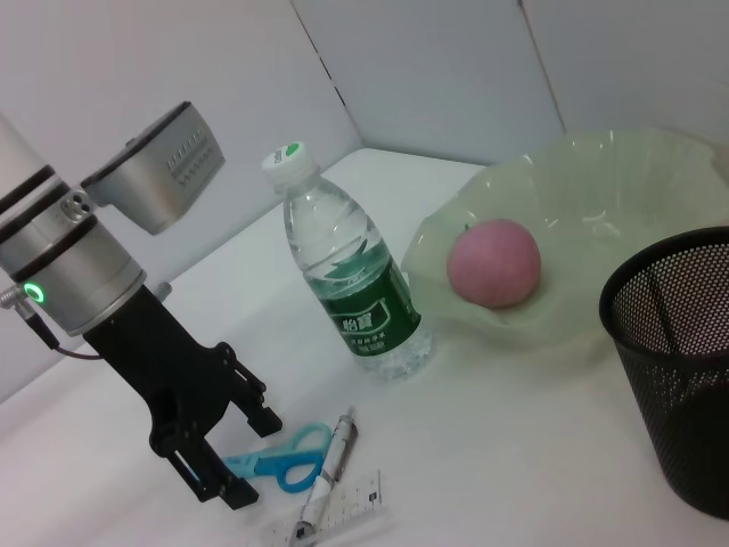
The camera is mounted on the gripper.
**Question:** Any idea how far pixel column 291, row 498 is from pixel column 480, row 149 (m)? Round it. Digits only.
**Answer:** 0.41

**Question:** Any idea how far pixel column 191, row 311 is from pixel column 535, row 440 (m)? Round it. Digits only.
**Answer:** 0.47

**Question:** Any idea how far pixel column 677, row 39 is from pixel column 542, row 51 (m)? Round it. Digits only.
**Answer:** 0.13

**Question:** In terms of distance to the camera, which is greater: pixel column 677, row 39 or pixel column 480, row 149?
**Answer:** pixel column 480, row 149

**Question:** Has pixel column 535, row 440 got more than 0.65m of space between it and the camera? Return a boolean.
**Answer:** false

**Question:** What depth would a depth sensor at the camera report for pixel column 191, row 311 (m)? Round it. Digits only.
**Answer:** 0.76

